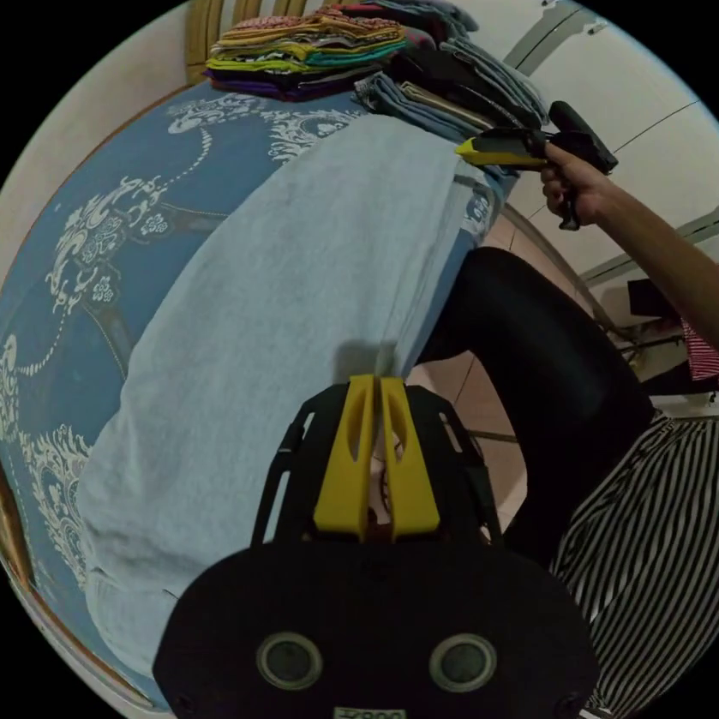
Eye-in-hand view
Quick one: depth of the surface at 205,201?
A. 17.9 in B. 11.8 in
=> B
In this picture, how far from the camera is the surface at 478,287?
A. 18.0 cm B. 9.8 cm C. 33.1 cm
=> C
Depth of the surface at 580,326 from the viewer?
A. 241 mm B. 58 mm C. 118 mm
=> A
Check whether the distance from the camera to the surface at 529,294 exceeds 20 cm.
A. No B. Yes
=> B
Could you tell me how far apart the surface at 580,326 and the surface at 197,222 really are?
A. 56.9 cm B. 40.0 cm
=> A
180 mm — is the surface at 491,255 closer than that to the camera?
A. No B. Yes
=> A
